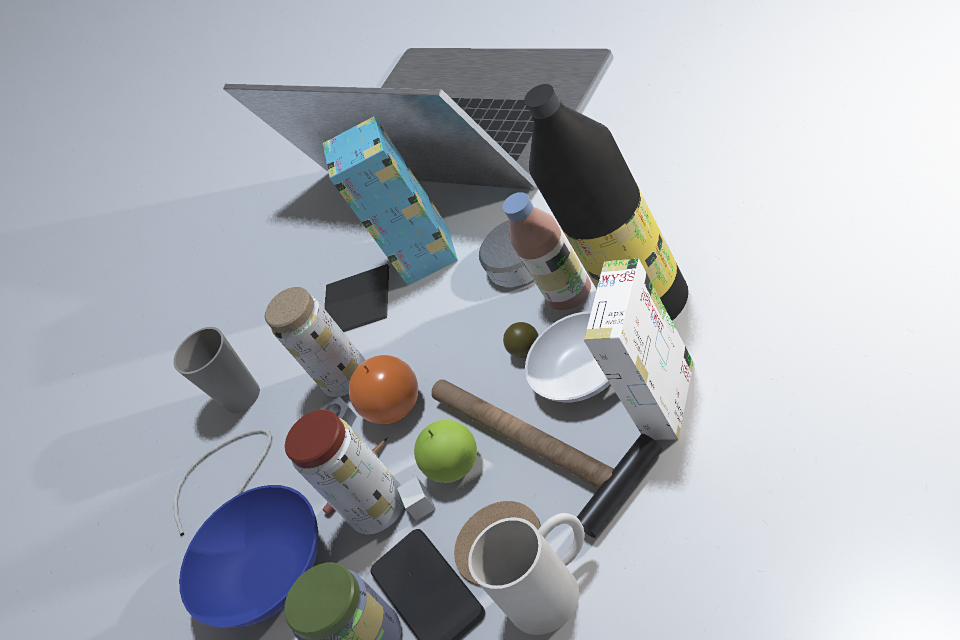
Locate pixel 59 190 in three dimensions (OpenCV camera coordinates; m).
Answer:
(-0.678, -0.209, 2.159)

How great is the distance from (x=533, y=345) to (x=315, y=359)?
0.254 meters

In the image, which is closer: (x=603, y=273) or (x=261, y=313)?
(x=603, y=273)

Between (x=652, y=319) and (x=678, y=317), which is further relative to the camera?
(x=678, y=317)

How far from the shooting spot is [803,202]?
1.452m

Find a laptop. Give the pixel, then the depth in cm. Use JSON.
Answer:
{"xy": [433, 115], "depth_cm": 154.0}

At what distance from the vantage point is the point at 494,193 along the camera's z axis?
1.686 meters

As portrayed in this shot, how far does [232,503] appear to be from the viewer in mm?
1477

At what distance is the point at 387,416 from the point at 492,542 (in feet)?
0.880

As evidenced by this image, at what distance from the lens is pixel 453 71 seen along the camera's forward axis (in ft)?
6.134

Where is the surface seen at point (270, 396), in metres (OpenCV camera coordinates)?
(-0.255, 0.093, 1.629)

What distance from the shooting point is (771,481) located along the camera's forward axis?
125.2 cm

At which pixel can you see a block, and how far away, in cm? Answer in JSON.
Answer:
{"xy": [416, 498], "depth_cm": 139.3}

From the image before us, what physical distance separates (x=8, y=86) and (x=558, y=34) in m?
1.172

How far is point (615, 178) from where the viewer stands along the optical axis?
129.1 centimetres

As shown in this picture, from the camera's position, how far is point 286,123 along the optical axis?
1733mm

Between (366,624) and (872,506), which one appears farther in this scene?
(366,624)

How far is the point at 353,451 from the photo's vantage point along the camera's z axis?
4.410 ft

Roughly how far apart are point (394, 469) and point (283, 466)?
154 millimetres
